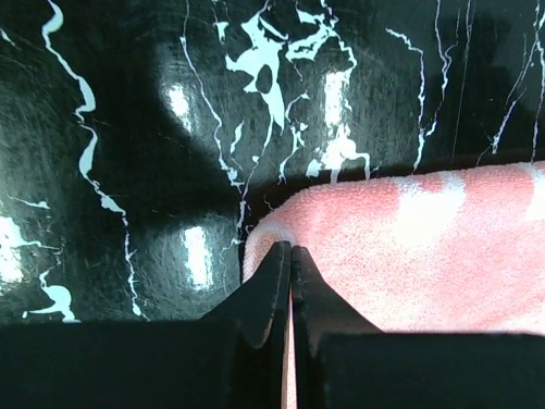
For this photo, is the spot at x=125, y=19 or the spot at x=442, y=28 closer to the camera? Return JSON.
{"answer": "spot at x=125, y=19"}
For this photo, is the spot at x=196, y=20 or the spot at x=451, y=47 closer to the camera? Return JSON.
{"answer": "spot at x=196, y=20"}
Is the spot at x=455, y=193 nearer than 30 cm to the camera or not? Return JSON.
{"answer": true}
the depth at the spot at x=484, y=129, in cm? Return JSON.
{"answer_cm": 20.0}
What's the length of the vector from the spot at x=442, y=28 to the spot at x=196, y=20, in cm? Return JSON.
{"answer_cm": 10.2}
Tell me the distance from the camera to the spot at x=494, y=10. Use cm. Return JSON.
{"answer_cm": 17.7}
